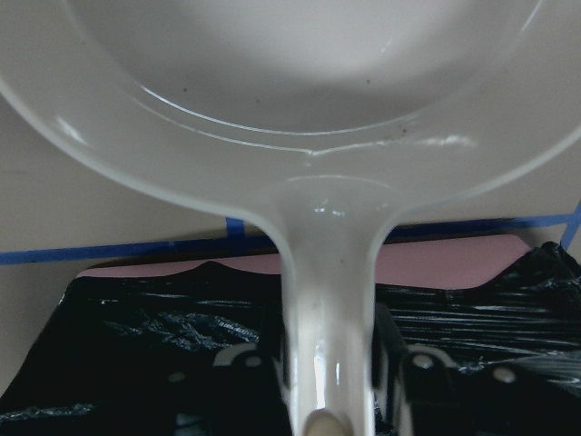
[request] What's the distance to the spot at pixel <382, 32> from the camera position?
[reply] 17.6 cm.
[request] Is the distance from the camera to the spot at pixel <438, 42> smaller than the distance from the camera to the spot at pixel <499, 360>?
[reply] Yes.
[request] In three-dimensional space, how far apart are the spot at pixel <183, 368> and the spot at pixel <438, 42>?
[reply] 15.7 cm.
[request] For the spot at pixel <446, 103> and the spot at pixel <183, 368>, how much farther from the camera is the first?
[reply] 7.3 cm.
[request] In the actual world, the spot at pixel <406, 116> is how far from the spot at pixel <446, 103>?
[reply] 1.7 cm.
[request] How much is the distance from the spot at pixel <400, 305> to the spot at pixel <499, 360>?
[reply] 5.5 cm.
